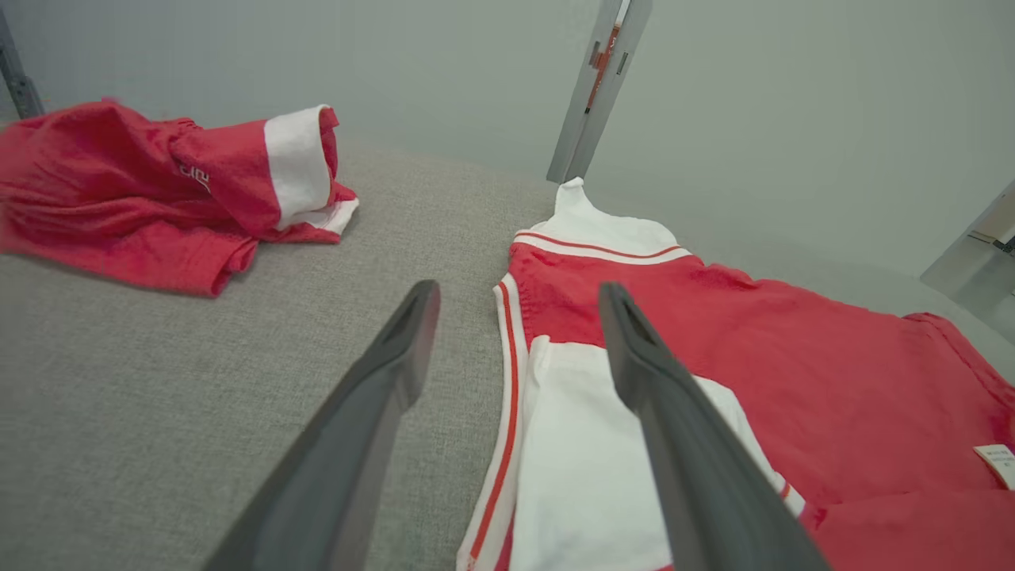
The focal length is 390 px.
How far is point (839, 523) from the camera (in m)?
0.176
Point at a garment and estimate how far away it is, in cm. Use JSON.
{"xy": [143, 199], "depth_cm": 20.7}
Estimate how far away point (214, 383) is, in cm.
17.0
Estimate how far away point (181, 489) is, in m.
0.140
